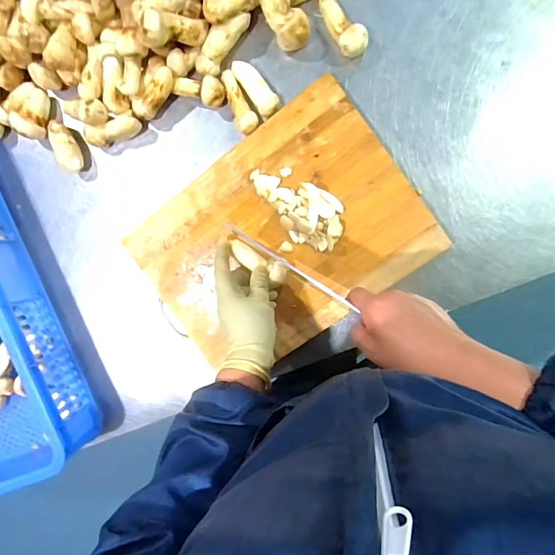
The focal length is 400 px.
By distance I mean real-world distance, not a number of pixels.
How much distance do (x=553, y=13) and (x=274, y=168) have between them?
15.29 inches

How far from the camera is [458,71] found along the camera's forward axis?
1.661ft

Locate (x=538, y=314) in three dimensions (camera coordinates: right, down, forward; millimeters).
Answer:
(938, 132, 1421)

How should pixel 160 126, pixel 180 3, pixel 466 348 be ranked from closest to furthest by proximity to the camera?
pixel 466 348
pixel 180 3
pixel 160 126

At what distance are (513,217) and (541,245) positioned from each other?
5.4cm

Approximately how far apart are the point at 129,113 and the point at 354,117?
0.315 m

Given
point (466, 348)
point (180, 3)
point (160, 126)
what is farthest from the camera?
point (160, 126)

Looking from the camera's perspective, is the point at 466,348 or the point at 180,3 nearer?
the point at 466,348

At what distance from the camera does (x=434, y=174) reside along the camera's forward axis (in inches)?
20.92

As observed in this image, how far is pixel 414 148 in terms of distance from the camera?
531mm

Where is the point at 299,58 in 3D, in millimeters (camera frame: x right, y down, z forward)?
(30, -299, 541)

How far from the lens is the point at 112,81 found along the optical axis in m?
0.539

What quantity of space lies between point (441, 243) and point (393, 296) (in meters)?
0.182

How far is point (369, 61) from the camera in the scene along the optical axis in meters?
0.525

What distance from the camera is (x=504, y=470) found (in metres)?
0.168

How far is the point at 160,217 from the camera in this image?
0.582 metres

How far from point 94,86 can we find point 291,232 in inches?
13.86

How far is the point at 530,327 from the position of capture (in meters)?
1.439

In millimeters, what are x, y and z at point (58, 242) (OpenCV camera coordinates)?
(-346, -55, 625)

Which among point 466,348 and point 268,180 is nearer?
point 466,348

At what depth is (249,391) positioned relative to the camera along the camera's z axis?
425 mm

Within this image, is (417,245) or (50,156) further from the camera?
(50,156)

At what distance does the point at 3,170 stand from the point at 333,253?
54.4 cm
